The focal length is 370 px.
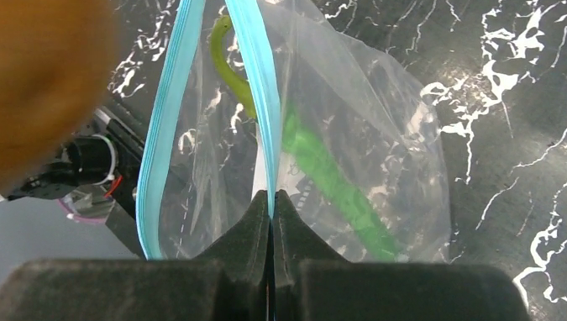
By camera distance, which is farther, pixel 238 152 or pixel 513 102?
pixel 238 152

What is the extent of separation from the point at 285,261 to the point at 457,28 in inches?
12.00

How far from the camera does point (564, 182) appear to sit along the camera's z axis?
11.23 inches

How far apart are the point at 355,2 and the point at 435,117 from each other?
0.429 feet

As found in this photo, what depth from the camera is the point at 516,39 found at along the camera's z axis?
292mm

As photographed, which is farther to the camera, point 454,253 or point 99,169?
point 99,169

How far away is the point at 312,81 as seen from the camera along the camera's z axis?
370mm

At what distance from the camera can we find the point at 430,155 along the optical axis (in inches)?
12.80

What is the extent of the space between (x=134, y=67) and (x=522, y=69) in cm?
42.1

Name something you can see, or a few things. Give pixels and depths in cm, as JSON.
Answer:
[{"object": "zip-top bag", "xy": [372, 146], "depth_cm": 35.4}]

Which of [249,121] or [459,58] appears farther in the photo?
[249,121]

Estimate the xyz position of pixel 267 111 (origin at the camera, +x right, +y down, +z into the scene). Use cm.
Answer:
(-0.5, -1.6, 11.9)

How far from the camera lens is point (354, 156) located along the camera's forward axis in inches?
14.31

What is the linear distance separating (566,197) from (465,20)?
0.163 meters

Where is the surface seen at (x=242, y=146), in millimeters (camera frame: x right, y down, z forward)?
(-46, -16, 409)

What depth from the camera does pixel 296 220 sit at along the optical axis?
108 mm

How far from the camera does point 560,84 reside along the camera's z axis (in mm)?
282

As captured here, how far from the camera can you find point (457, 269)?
34 millimetres
